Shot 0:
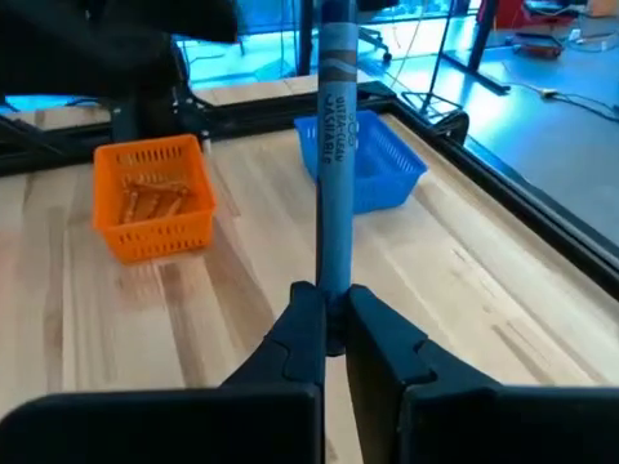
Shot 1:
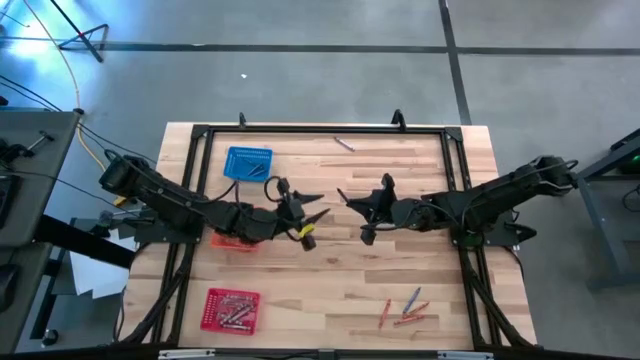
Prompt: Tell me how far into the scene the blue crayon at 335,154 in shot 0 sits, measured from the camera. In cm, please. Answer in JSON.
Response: {"estimate_cm": 9}

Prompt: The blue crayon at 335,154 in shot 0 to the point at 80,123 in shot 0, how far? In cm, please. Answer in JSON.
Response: {"estimate_cm": 65}

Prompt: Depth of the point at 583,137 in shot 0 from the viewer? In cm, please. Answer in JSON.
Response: {"estimate_cm": 252}

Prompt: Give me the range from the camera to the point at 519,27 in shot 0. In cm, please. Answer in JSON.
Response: {"estimate_cm": 364}

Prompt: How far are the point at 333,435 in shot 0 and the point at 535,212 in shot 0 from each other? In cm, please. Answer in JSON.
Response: {"estimate_cm": 35}

